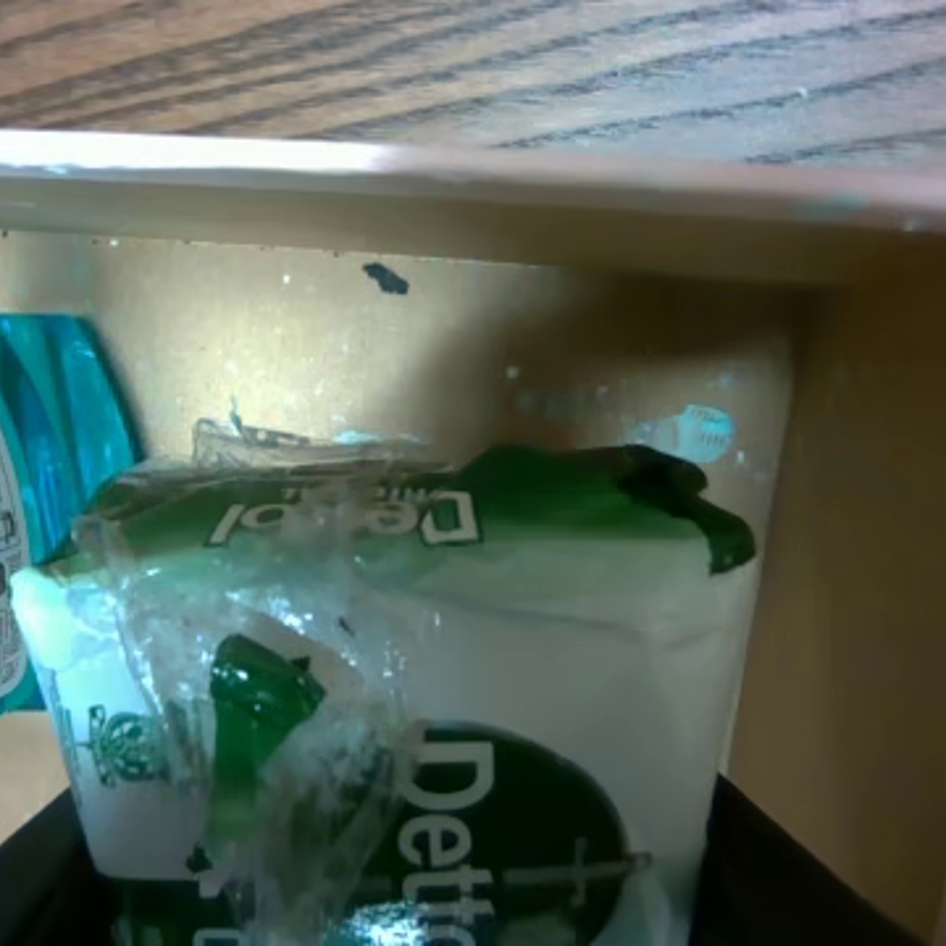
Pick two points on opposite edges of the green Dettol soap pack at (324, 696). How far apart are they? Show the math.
True size ≈ 5.3 cm
Endpoints: (45, 696), (734, 696)
Apparent size = 734 - 45 = 689 px
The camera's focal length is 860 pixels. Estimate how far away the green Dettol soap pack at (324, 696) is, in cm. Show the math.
Distance from the camera = focal length × true size / apparent size = 860 × 5.3 / 689 = 6.6 cm
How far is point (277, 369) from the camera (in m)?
0.174
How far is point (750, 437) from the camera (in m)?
0.156
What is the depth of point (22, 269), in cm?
18.4
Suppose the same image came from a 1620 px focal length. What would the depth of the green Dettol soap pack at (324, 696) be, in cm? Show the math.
Distance from the camera = focal length × true size / apparent size = 1620 × 5.3 / 689 = 12.5 cm
